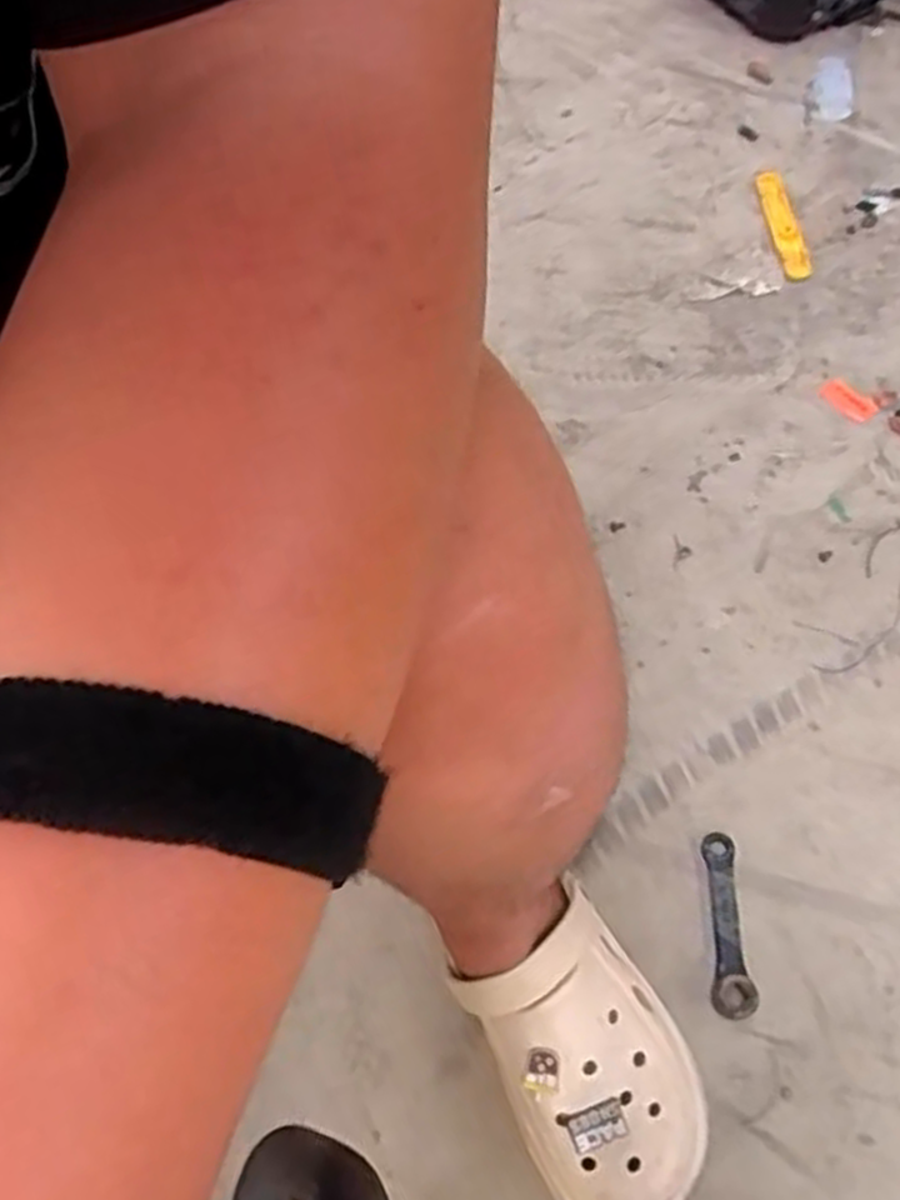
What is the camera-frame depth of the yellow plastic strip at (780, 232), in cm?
99.1
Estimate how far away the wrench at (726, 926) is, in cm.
68.2
